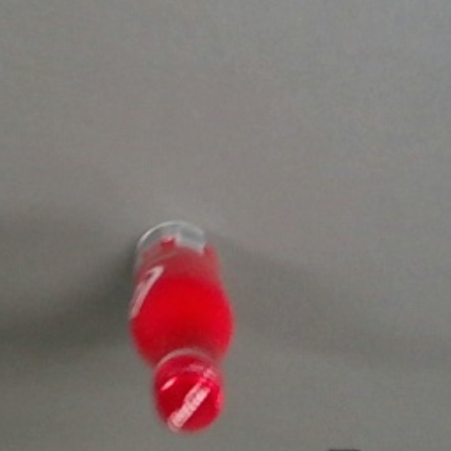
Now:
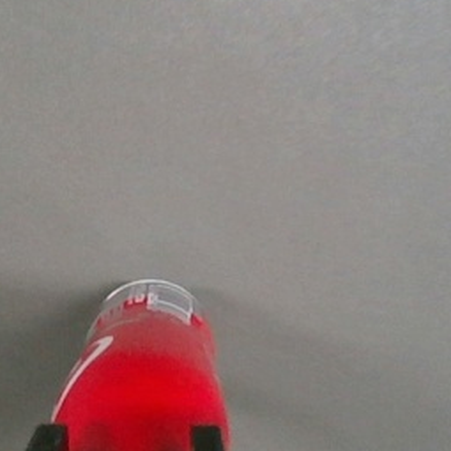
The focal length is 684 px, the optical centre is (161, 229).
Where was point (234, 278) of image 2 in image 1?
[238, 230]
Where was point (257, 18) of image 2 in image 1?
[248, 30]
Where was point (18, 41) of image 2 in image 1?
[65, 58]
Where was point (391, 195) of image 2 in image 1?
[358, 161]
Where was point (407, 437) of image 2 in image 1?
[377, 345]
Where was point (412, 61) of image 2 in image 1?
[372, 56]
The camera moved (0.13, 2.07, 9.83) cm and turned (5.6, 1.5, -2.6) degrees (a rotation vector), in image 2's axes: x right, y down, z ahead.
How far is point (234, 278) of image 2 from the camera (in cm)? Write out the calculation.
Same point in image 1: (238, 230)
Lens distortion: small
Without the rotation = (238, 230) rotated by (-5.6, -1.5, 2.6) degrees = (219, 300)
Shift in y = 300 - 278 = 22 px
Pixels from centre = 300 - 229 = 71 px
Depth = (focal length · move down - pixels from centre · move ahead) / shift = (684 · 2.07 - 71 · 9.83) / 22 = (1415.88 - 697.93) / 22 = 717.95 / 22 = 32.6 cm
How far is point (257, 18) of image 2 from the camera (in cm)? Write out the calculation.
Same point in image 1: (248, 30)
Lens distortion: small
Without the rotation = (248, 30) rotated by (-5.6, -1.5, 2.6) degrees = (235, 105)
Shift in y = 105 - 18 = 87 px
Pixels from centre = 105 - 229 = -124 px
Depth = (focal length · move down - pixels from centre · move ahead) / shift = (684 · 2.07 - (-124) · 9.83) / 87 = (1415.88 - (-1218.92)) / 87 = 2634.8 / 87 = 30.3 cm
